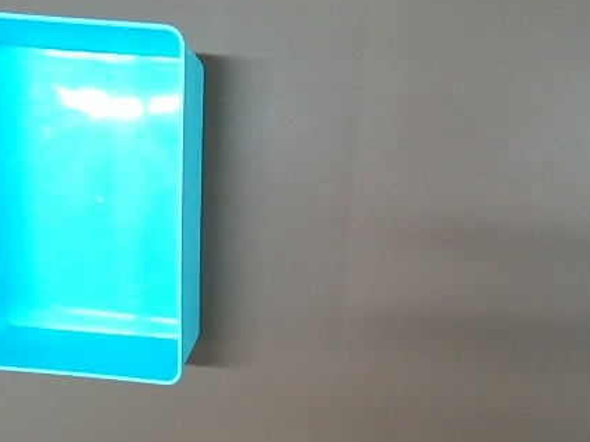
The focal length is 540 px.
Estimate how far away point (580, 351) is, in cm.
60.9
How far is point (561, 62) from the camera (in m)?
0.538
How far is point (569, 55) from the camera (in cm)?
53.7
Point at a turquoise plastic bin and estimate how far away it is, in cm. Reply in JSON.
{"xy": [58, 126], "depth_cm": 56.2}
